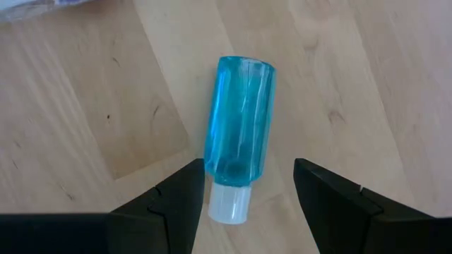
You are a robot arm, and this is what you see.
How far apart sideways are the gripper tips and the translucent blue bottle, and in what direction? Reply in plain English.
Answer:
The left-right offset of the translucent blue bottle with respect to the end effector is 0.004 meters left.
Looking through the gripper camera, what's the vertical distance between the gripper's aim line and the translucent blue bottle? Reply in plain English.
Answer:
The vertical component of the translucent blue bottle's offset from the gripper axis, in the wrist image, is 0.011 meters up.
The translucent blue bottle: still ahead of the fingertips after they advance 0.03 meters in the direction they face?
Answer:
no
